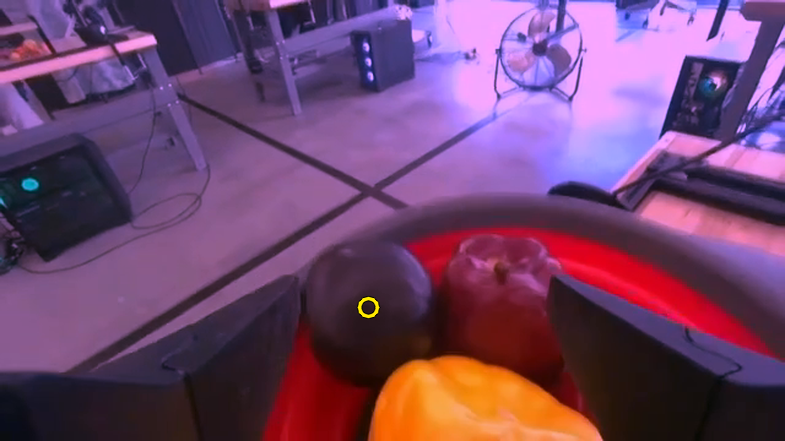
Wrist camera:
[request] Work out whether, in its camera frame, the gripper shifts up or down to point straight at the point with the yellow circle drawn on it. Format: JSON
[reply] {"estimate": "down"}
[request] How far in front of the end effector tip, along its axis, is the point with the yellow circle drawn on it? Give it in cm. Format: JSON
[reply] {"estimate_cm": 2.5}
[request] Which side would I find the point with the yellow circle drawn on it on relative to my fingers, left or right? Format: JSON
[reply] {"estimate": "left"}
